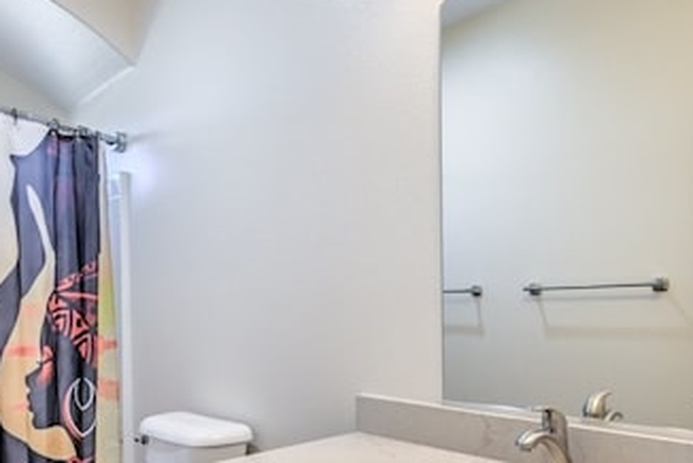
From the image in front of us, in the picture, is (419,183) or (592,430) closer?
(592,430)

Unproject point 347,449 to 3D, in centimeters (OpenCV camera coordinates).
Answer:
(0, 51, 136)

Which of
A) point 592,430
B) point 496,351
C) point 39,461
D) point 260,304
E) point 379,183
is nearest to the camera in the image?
point 592,430

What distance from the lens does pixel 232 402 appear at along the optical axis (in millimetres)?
1987

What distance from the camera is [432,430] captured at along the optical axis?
4.42 ft

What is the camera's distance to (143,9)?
2669 millimetres

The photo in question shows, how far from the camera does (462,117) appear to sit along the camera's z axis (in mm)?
1432

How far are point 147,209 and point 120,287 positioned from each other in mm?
381

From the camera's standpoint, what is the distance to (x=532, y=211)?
1.33 meters

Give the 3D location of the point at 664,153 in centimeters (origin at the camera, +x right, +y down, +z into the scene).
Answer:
(61, -14, 113)

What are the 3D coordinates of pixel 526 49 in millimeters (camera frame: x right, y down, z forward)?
(401, -394, 1362)

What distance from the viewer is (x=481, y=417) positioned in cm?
125

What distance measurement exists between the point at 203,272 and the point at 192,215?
224 millimetres

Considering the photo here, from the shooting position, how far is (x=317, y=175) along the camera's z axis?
174cm

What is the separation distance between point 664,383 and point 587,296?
0.23m

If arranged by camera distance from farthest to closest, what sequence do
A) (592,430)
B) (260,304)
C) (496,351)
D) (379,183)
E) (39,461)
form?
(39,461), (260,304), (379,183), (496,351), (592,430)

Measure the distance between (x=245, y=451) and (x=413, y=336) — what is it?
0.77 m

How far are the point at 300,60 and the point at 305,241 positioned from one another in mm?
520

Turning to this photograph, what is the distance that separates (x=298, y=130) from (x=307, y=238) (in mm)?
319

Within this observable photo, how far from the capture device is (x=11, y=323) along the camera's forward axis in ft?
7.49

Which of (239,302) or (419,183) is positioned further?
(239,302)

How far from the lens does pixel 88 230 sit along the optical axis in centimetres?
248

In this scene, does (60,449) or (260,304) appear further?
(60,449)
